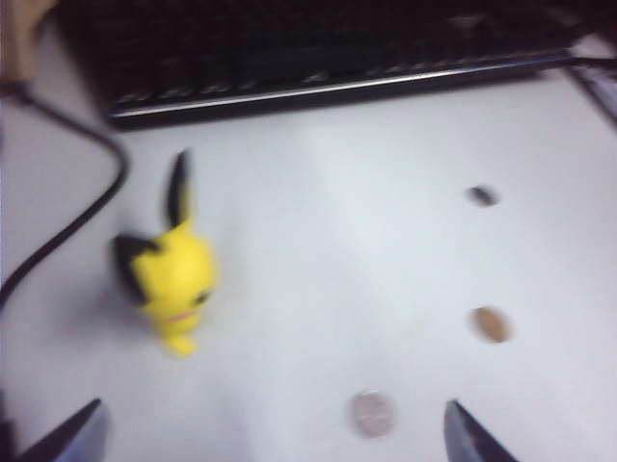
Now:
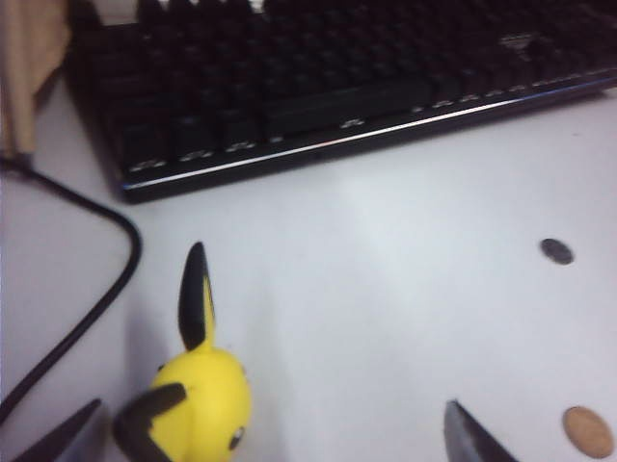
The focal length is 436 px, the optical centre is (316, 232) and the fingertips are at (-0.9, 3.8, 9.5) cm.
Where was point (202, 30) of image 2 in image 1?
out of view
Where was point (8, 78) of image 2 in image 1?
[12, 8]
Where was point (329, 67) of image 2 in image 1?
[295, 29]
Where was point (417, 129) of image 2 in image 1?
[373, 89]
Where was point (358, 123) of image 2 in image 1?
[319, 79]
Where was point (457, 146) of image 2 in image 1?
[407, 109]
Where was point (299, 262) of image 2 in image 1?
[264, 190]
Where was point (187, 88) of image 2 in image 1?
[169, 34]
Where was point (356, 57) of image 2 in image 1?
[320, 21]
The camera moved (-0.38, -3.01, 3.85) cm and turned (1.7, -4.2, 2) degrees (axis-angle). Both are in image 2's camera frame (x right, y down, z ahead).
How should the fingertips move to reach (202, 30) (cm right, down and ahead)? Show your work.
Match in image 1: out of view, so can't triangulate
Depth by eye ≈ 25.7 cm
Right of the camera ≈ -6.6 cm
Down from the camera ≈ -11.8 cm
From the fingertips = (right, down, depth) − fingertips = (-6.6, -11.8, 25.7) − (-0.9, 3.8, 9.5) = (-5.7, -15.6, 16.2) cm
Is that point where the fingertips would close? no
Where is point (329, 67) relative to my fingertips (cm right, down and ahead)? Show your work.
Match in image 1: (295, 29)
Lens distortion: small
Without the rotation = (295, 29) rotated by (-1.7, 4.2, -2) degrees = (320, 45)
Parallax in y = 45 − 67 = -22 px
Pixels from centre = 45 − 232 = -187 px
Depth = (focal length × move down − pixels from centre × move ahead) ÷ parallax = (436 × (-3.01) − (-187) × 3.85) ÷ (-22) = (-1312.36 − (-719.95)) ÷ (-22) = -592.41 ÷ (-22) = 26.9 cm
Right of the camera = (x − centre x) × depth ÷ focal length = (329 − 316) × 26.9 ÷ 436 = 0.8 cm
Down from the camera = (y − centre y) × depth ÷ focal length = (67 − 232) × 26.9 ÷ 436 = -10.2 cm
From the fingertips = (right, down, depth) − fingertips = (0.8, -10.2, 26.9) − (-0.9, 3.8, 9.5) = (1.7, -14.0, 17.4) cm
Is that point where the fingertips would close? no
